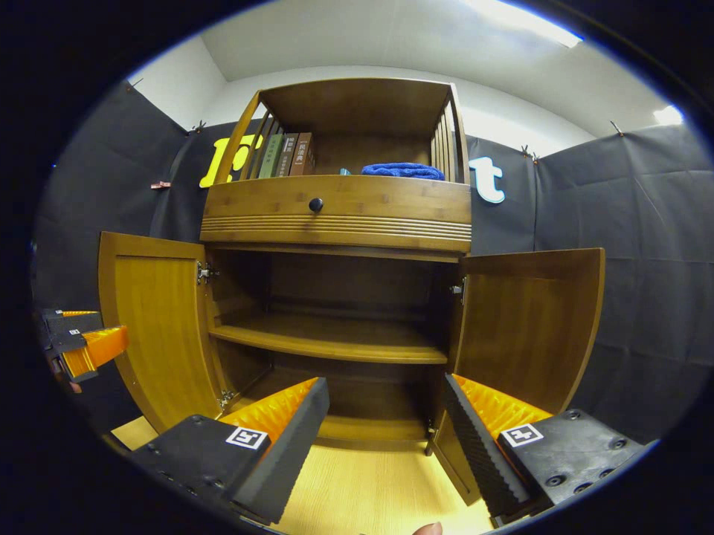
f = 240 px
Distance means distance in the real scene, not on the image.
### Quick check: how far is the point at column 326, row 176 from the point at column 475, row 428?
approximately 44 cm

### Range to the point at column 236, row 364?
approximately 55 cm

### Say whether the point at column 475, row 428 sits closer to the lens than the point at column 326, row 176 does. Reply YES or NO.
YES

### Find the distance between the point at column 480, row 351 and the camera.
approximately 30 cm

